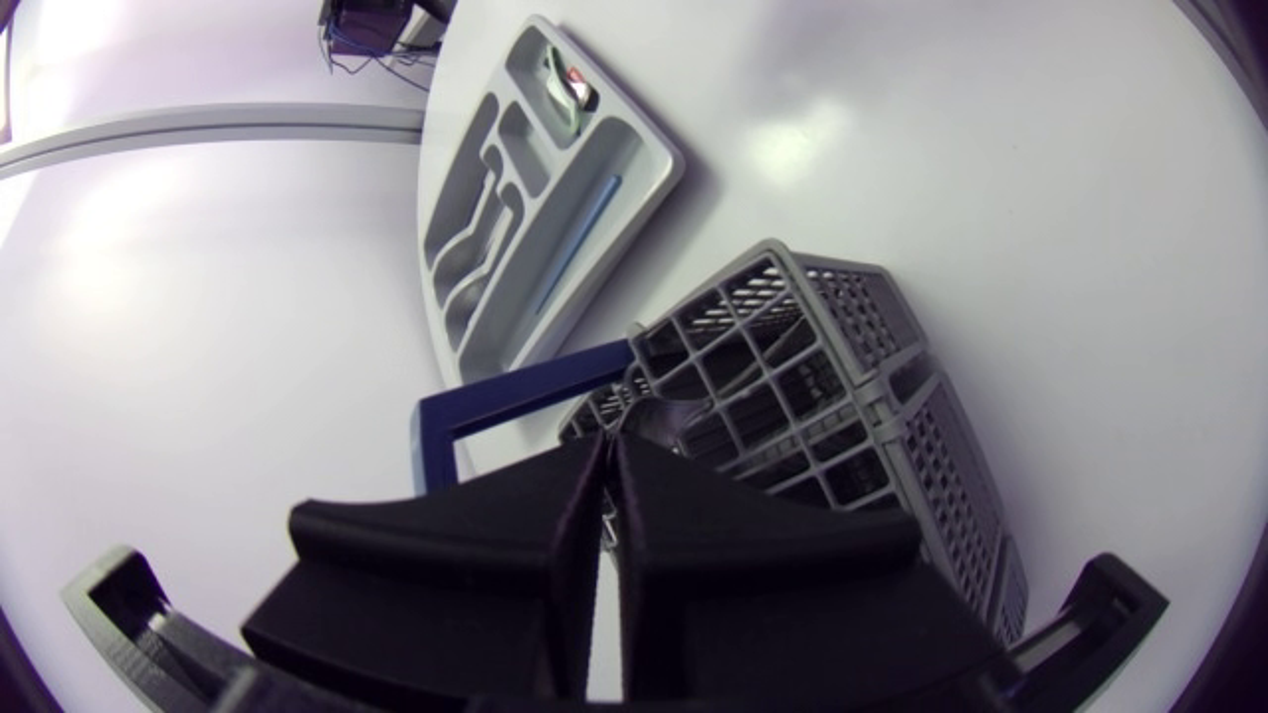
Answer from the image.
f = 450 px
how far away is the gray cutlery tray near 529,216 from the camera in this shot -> approx. 36.7 cm
